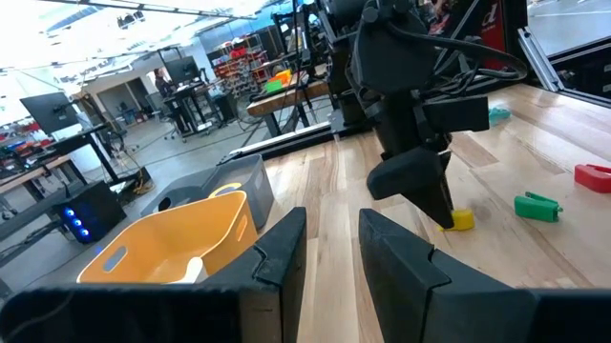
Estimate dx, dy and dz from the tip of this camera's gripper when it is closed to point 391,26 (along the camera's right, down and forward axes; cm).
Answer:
(5.6, -13.5, 13.0)

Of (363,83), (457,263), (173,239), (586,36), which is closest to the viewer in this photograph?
(457,263)

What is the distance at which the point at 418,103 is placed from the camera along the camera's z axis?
12.33 inches

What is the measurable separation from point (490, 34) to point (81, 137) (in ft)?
13.536

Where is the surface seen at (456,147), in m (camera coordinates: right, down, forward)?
(0.249, -0.045, 0.514)

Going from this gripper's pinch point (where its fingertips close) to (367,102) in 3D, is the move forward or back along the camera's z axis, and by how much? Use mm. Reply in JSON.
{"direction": "forward", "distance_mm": 218}

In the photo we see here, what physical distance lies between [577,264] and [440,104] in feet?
0.600

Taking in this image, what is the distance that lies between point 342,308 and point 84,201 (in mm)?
3473

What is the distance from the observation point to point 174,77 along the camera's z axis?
4.799m

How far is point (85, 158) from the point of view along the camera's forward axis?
377.3 centimetres

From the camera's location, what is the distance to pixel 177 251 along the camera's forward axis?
0.490 meters

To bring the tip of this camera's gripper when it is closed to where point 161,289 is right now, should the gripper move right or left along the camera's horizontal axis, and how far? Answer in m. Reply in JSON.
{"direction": "left", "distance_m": 0.027}

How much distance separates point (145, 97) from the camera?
4850 mm

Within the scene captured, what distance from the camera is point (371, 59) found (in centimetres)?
24.7

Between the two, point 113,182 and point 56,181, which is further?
point 113,182

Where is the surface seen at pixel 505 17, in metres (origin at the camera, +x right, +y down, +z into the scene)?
(0.410, -0.325, 0.633)

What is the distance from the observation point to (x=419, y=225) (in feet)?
1.217

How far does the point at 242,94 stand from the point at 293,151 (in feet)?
14.599

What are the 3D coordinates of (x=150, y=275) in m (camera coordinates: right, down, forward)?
(-0.236, 0.153, 0.461)

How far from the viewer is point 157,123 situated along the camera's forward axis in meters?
5.204

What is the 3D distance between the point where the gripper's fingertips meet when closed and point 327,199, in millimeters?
399

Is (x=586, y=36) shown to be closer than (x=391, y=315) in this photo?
No

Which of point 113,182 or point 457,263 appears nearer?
point 457,263

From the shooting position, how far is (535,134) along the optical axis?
46.5cm

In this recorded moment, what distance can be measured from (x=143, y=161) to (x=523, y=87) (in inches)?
195.26

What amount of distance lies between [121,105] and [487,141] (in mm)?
5376

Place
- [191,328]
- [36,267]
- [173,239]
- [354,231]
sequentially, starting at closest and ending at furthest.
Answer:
[191,328]
[354,231]
[173,239]
[36,267]
